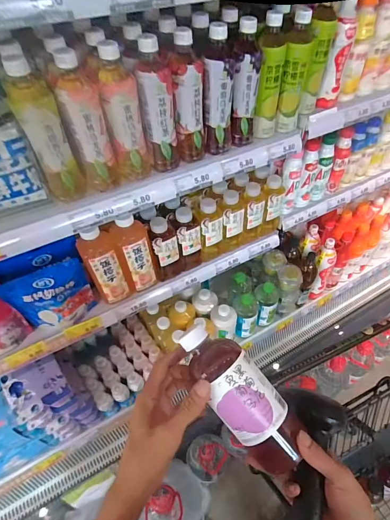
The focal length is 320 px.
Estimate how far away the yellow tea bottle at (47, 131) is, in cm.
50.2
